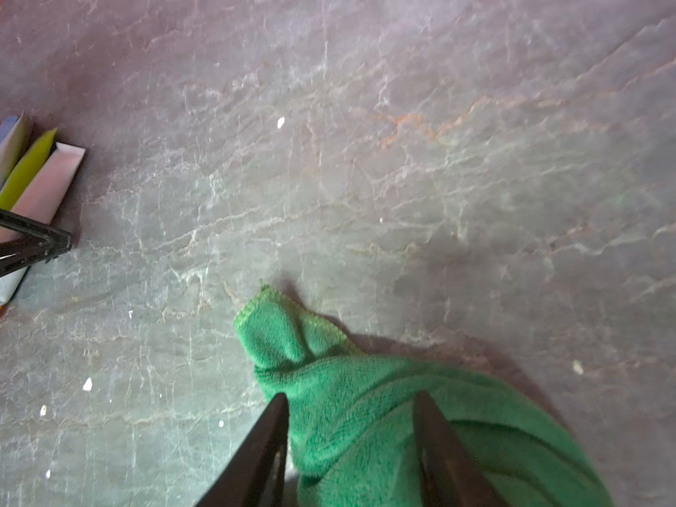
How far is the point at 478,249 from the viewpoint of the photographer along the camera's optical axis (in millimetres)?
158

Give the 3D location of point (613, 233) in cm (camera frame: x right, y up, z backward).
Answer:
(14.1, 1.0, -13.9)

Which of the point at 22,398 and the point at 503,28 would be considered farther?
the point at 22,398

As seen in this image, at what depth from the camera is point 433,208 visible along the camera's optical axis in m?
0.17

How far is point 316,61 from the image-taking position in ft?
0.74

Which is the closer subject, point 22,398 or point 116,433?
point 116,433

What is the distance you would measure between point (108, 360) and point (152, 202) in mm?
123

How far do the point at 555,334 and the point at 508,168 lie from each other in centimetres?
8.8

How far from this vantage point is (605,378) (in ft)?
0.42

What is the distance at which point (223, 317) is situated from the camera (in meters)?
0.20

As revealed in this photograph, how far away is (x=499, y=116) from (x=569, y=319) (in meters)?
0.12

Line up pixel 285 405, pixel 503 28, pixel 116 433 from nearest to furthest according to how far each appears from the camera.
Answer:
1. pixel 285 405
2. pixel 503 28
3. pixel 116 433

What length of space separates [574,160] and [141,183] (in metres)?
0.33

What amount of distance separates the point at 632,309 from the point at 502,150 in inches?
3.92

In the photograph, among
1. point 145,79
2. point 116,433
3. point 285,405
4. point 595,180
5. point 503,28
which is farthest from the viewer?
point 145,79

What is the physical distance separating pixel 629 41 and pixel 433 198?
0.14 m

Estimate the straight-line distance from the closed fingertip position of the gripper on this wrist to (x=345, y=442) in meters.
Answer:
0.05

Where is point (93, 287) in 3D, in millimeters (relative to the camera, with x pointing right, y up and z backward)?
(-210, -27, -255)

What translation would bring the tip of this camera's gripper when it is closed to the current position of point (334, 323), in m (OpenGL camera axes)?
(-0.006, 0.009, -0.082)

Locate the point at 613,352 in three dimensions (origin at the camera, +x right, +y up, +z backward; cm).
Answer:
(13.1, -4.4, -13.0)

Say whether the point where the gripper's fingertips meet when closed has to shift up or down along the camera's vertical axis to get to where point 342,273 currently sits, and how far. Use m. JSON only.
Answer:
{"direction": "up", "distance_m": 0.037}

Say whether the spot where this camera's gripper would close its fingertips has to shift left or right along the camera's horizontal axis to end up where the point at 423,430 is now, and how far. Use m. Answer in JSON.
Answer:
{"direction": "right", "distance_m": 0.019}

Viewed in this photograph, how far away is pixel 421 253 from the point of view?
16.8 centimetres

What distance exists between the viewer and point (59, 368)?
9.73 inches

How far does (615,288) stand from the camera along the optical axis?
134mm

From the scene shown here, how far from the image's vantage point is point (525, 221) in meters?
0.15

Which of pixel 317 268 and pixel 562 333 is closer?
pixel 562 333
